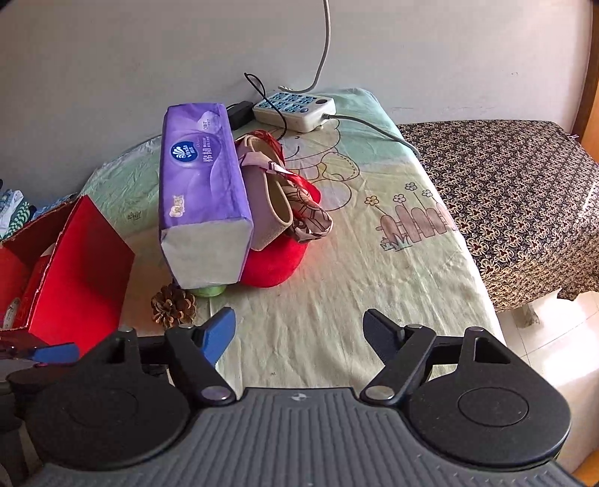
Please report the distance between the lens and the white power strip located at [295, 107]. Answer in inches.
18.7
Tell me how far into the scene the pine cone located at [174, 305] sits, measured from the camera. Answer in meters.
0.259
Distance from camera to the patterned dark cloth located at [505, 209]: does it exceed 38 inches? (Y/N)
N
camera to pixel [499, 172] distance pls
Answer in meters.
0.499
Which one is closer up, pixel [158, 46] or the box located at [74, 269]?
box located at [74, 269]
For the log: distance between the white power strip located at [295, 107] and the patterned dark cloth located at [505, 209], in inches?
17.9
